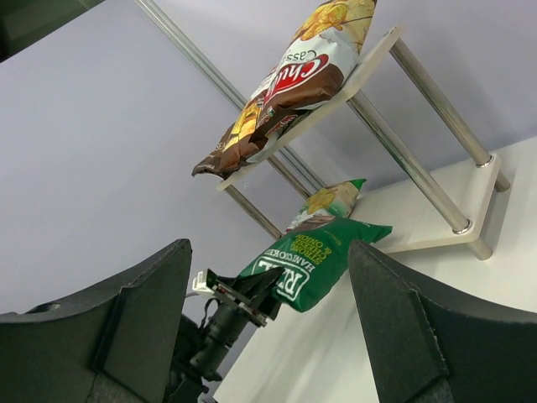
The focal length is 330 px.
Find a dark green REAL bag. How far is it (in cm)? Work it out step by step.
Pixel: (312, 252)
Edge pixels: (295, 230), (340, 276)
Span in the image = √((340 − 295)² + (276 − 230)²) = 64 px
Physical span ≈ 11.3 cm
Depth = focal length × physical span ÷ span in the image = 330 × 11.3 ÷ 64 = 58.3 cm
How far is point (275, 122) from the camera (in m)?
0.501
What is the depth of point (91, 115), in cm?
84.9
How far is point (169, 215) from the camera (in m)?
0.891
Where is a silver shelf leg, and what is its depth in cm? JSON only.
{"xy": [401, 54], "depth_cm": 51.1}
